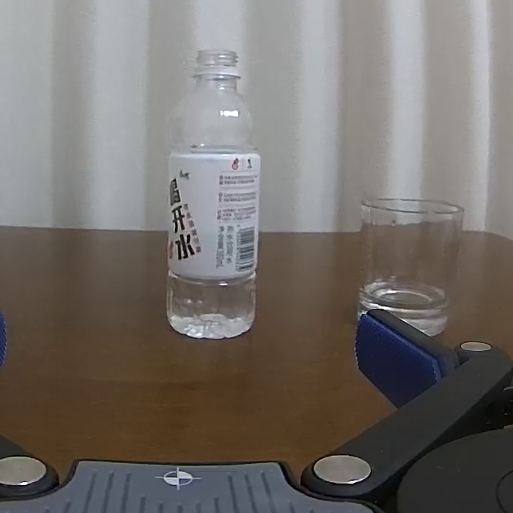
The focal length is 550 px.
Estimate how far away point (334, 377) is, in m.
0.284
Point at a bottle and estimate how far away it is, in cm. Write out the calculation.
Location: (213, 182)
Edges: (212, 338), (215, 50)
Span in the image = √((215 − 212)² + (338 − 50)²) = 288 px
Physical span ≈ 17.4 cm
Distance from the camera = focal length × physical span / span in the image = 550 × 17.4 / 288 = 33.2 cm
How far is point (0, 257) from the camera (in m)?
0.514
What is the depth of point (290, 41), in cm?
68.9
